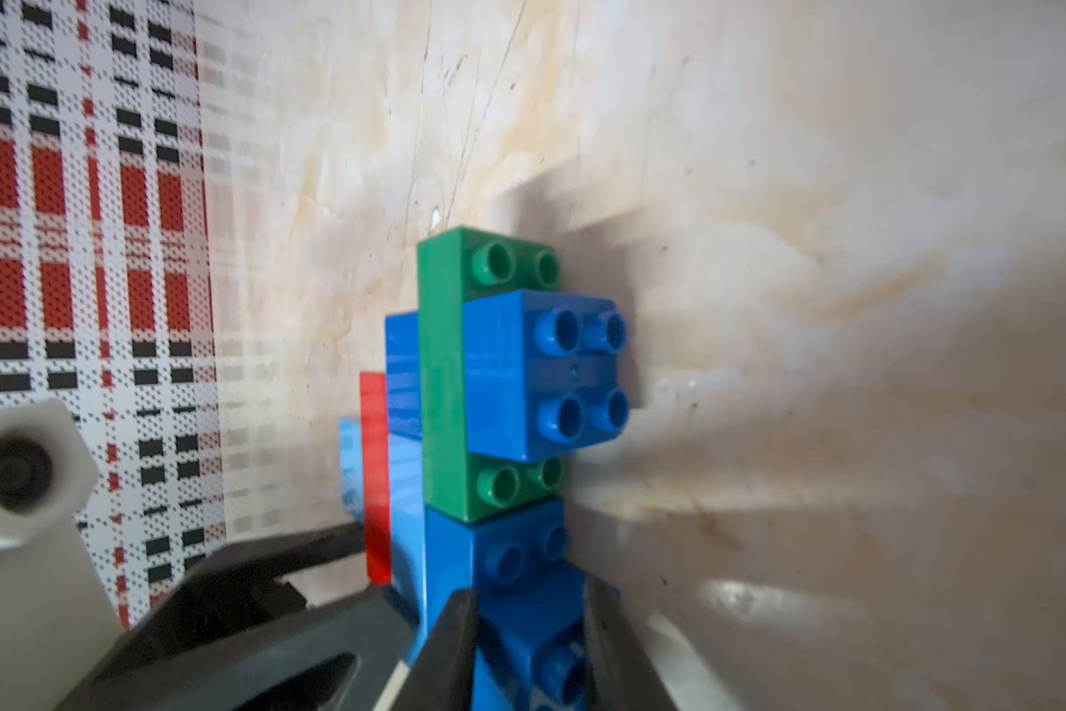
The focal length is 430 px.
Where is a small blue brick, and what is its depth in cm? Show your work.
Location: (352, 433)
Edges: (349, 419), (354, 518)
Span in the image = √((354 - 349)² + (518 - 419)²) = 99 px
Physical span ≈ 3.4 cm
Distance from the camera = focal length × physical span / span in the image = 430 × 3.4 / 99 = 14.8 cm
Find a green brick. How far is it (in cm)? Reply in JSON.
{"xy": [471, 265], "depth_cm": 9.6}
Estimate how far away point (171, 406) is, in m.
0.53
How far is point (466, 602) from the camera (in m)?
0.09
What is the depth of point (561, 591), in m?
0.10
